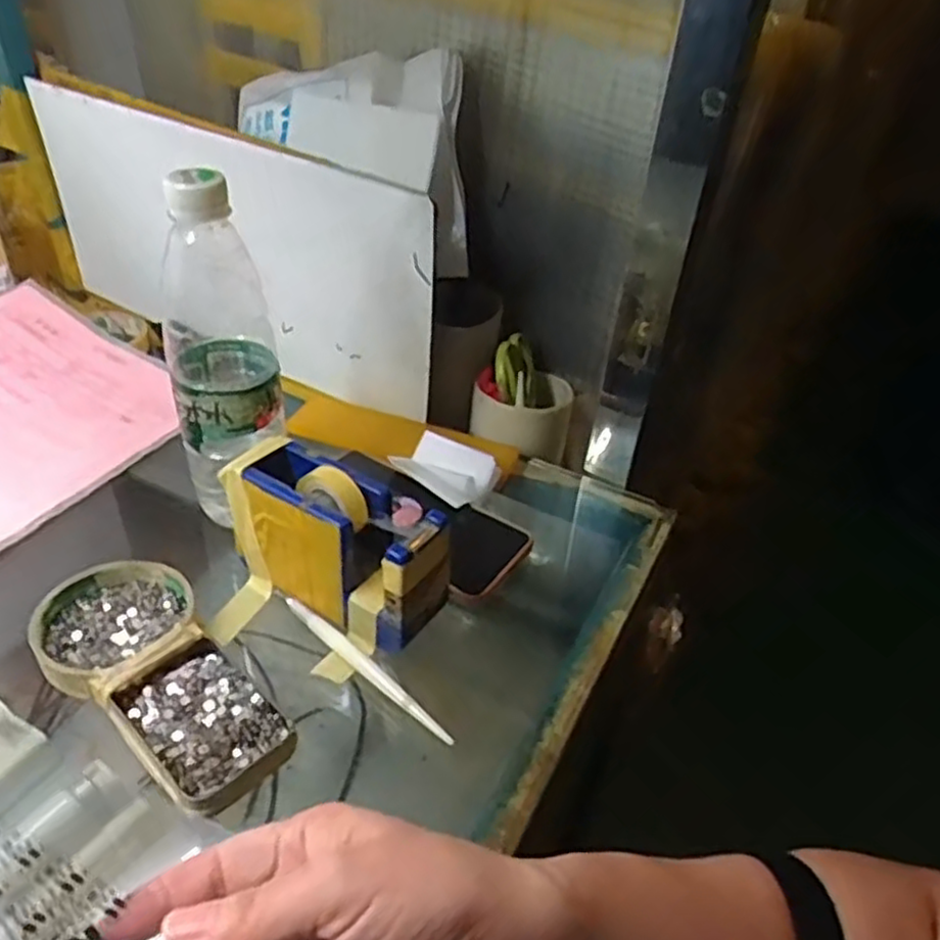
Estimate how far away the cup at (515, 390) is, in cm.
61.9
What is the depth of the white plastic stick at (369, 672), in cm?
41.8
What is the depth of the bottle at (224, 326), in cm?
46.1
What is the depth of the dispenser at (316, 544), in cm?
43.2
